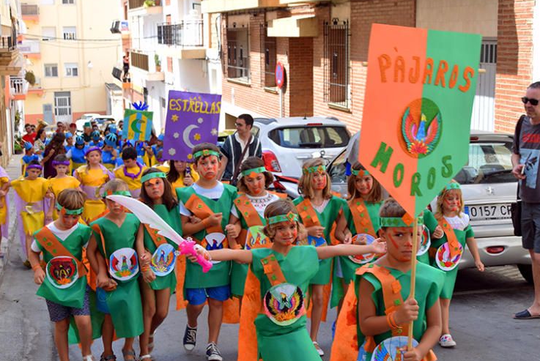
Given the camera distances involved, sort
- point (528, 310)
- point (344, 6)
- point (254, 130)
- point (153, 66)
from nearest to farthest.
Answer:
point (528, 310) → point (254, 130) → point (344, 6) → point (153, 66)

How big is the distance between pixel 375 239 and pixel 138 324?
1946 millimetres

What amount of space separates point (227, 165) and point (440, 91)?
274 inches

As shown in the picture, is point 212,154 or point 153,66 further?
point 153,66

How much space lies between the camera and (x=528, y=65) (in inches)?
478

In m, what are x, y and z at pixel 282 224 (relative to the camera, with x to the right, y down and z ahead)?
(0.07, 0.26, 5.12)

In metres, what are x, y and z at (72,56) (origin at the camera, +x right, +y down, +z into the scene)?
(-15.98, -10.00, 68.58)

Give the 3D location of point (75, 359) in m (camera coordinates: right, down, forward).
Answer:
(-1.61, 1.49, 7.07)

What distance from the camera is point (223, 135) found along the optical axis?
16065 millimetres

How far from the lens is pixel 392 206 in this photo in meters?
4.16

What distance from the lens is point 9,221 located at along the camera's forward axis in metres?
14.4

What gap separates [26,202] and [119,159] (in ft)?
10.5

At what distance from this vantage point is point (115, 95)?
64.6 m

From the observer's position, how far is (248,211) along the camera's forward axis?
666 cm

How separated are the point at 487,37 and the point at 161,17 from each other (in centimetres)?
3580

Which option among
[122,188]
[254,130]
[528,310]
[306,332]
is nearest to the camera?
[306,332]

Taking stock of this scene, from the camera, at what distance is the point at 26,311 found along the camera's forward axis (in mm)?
8838

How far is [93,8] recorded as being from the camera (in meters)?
67.8

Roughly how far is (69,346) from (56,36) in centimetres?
6298

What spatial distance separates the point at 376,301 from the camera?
3984 mm

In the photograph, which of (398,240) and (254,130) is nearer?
(398,240)

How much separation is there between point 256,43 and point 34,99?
4563cm
